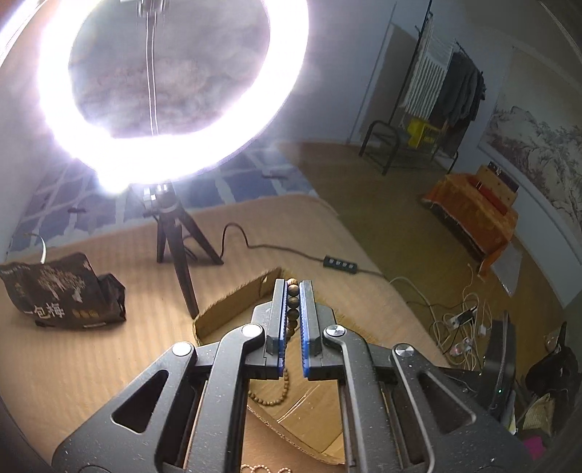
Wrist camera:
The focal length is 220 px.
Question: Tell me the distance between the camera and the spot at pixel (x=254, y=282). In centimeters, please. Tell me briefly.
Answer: Maybe 30.7 cm.

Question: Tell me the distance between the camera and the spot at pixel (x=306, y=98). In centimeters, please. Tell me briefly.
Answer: Maybe 147.2 cm.

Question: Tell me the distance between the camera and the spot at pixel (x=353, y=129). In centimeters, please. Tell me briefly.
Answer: Maybe 186.4 cm.

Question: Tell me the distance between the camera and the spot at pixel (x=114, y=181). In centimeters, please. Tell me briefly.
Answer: Maybe 17.2 cm.

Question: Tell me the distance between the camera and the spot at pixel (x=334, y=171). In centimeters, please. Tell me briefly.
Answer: Maybe 147.4 cm.

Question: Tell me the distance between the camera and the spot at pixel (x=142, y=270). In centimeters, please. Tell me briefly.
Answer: Maybe 32.9 cm.

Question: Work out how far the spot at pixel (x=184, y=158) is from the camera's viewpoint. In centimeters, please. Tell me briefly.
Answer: 19.0 cm from the camera.

